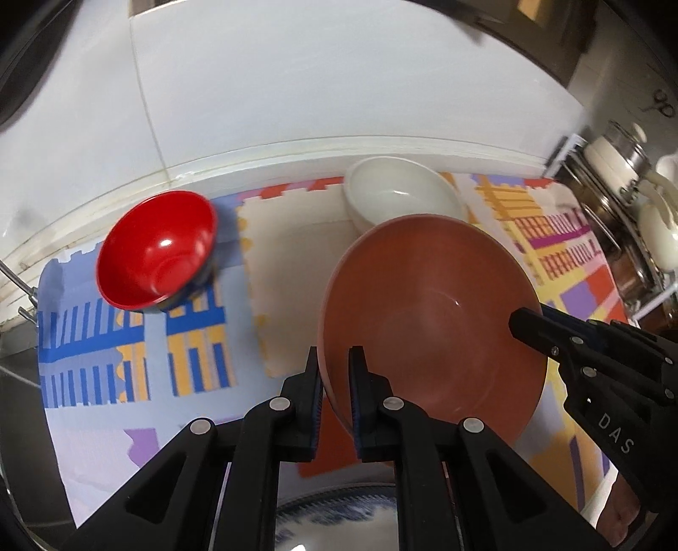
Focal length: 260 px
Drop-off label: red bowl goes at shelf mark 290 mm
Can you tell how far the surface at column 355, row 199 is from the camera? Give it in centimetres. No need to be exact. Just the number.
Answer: 24
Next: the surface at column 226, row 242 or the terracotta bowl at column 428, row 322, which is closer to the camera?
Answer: terracotta bowl at column 428, row 322
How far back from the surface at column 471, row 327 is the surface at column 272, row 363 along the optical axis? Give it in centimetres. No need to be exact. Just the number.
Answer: 6
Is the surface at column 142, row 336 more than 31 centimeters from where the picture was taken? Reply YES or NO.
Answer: NO.
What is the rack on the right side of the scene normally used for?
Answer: Holding kitchenware
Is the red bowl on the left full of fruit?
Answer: No, the red bowl is empty.
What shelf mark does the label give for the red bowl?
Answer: 290 mm
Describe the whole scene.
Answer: Several bowls and a plate with a blue pattern sit on a colorful patterned covering in a kitchen-like area with white tiled walls. Black gripper fingers reach in from the bottom, and another black gripper on the right is at the rim of a large reddish-brown bowl. A rack with kitchenware stands at the far right.
